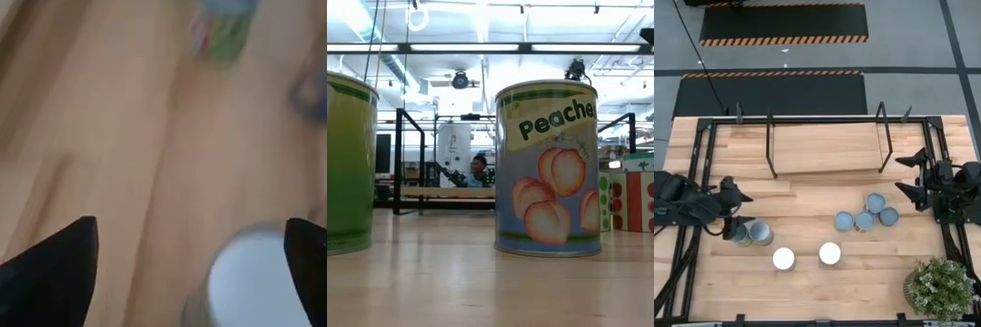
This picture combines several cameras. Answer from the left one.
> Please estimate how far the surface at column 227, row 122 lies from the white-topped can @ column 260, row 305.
20.1 cm.
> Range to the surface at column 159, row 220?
28.6 cm.
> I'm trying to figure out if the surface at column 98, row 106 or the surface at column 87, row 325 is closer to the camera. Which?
The surface at column 87, row 325.
